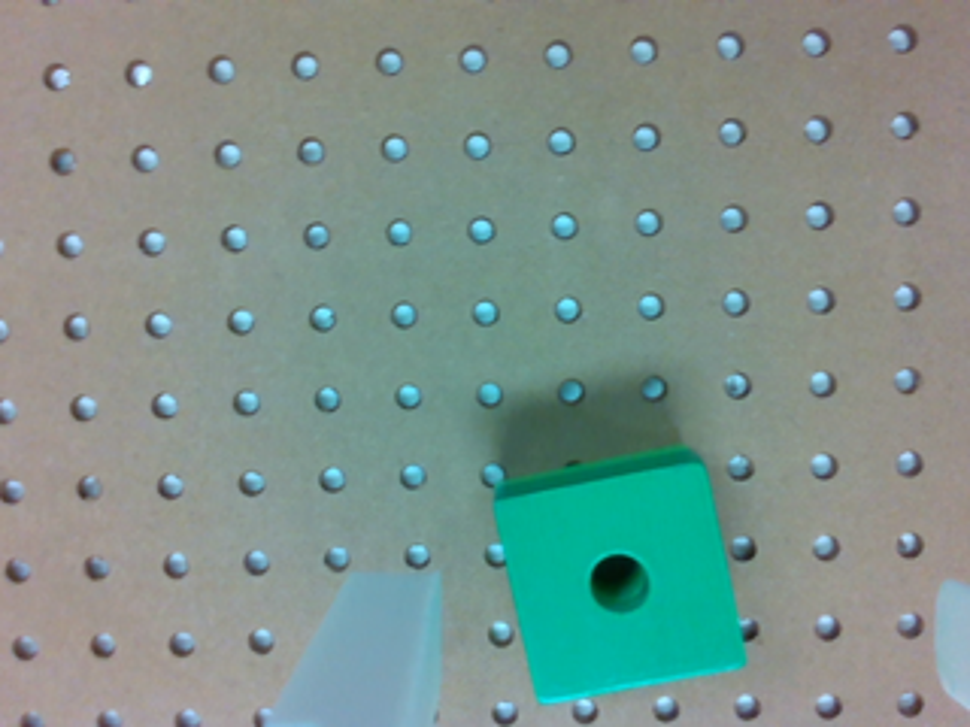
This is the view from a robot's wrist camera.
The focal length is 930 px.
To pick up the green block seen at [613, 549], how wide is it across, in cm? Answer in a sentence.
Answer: The true width of the green block seen at [613, 549] is 5.7 cm.
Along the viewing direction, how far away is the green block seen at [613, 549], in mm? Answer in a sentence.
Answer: The distance from the camera to the green block seen at [613, 549] is 252 mm.
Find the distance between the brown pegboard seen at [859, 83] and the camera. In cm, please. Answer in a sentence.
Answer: The distance between the lens and the brown pegboard seen at [859, 83] is 26.9 cm.
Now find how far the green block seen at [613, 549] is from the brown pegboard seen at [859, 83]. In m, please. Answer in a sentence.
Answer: The Euclidean distance from the brown pegboard seen at [859, 83] to the green block seen at [613, 549] measures 0.151 m.
